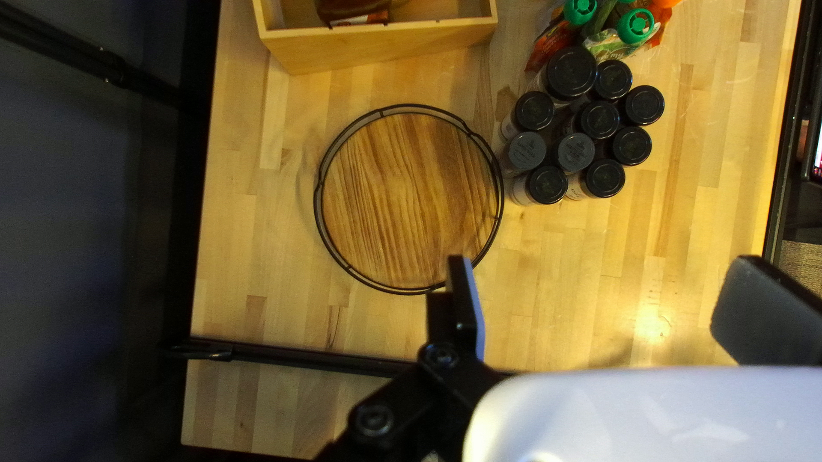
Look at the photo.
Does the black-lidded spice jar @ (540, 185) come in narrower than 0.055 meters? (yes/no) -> yes
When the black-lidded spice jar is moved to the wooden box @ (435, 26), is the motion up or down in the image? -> up
